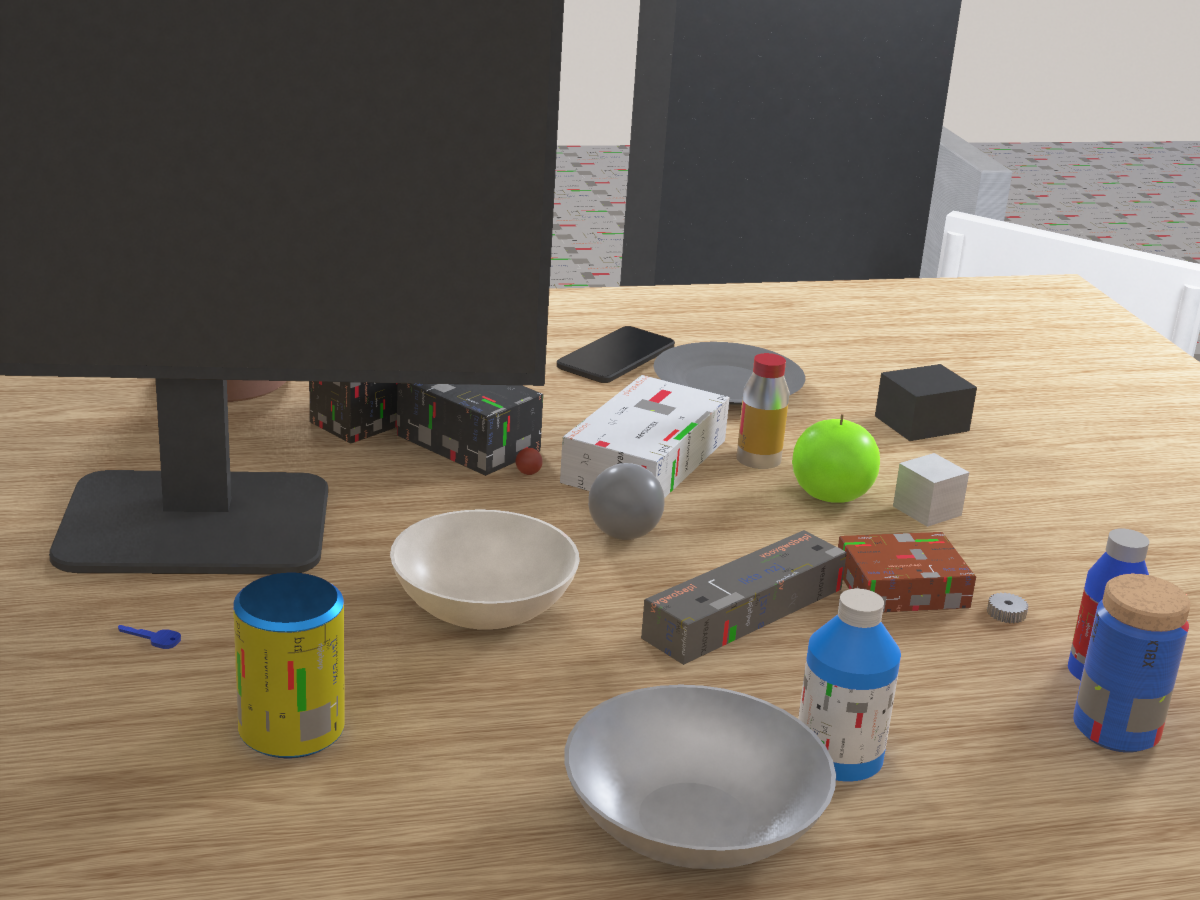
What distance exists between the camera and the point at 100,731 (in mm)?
1179

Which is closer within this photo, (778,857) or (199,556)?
(778,857)

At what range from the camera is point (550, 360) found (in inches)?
71.80

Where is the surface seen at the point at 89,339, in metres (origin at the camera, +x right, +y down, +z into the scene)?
(-0.413, -0.089, 1.363)

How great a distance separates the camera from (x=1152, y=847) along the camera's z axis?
1.134 meters

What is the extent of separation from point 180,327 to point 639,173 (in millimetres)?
1597

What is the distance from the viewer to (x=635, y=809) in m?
1.130

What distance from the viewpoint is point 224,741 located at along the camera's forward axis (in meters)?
1.177

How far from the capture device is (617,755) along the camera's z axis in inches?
45.61

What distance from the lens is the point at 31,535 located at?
55.80 inches

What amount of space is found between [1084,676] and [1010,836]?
0.517 feet

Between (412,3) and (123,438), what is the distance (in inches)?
21.78

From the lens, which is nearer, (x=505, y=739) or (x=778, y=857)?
(x=778, y=857)

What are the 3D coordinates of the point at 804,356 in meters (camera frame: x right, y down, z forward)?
(0.228, -0.104, 1.878)

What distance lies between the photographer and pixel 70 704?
120.5 centimetres

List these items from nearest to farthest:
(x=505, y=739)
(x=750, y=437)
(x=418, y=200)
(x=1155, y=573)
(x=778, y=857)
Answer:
(x=778, y=857) → (x=505, y=739) → (x=418, y=200) → (x=1155, y=573) → (x=750, y=437)

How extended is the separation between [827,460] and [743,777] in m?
0.431
